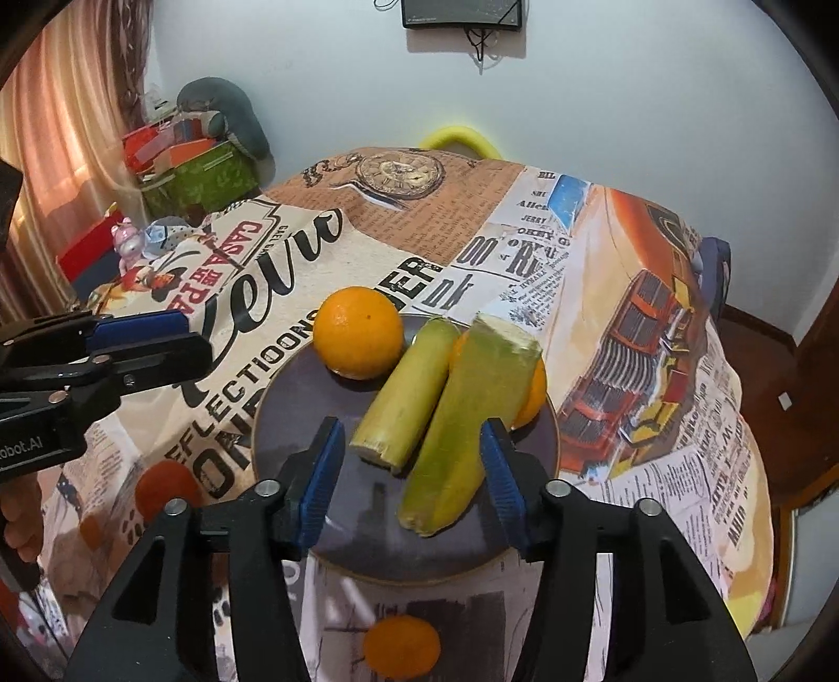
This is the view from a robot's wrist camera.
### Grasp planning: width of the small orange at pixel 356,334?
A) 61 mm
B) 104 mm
A)

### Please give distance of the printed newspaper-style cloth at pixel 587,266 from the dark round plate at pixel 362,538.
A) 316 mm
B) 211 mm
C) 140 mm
A)

